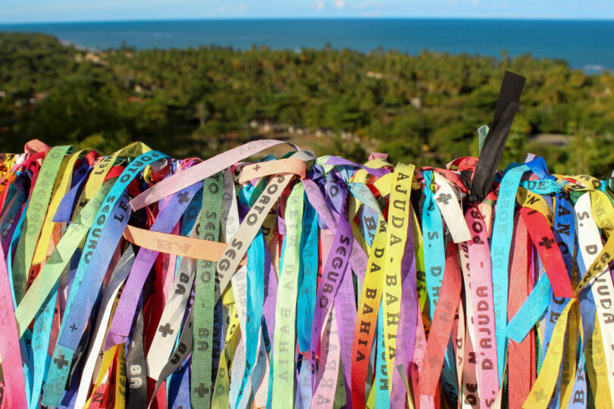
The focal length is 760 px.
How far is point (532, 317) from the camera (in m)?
0.532
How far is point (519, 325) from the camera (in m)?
0.535
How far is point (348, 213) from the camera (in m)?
0.570
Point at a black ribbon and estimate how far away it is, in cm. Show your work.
Pixel: (495, 136)
Edges: (474, 201), (516, 74)
Span in pixels = √((516 - 474)² + (201 - 74)²) = 134 px
Actual span ≈ 9.5 cm
Distance = focal length × actual span / span in pixels = 760 × 9.5 / 134 = 53.9 cm
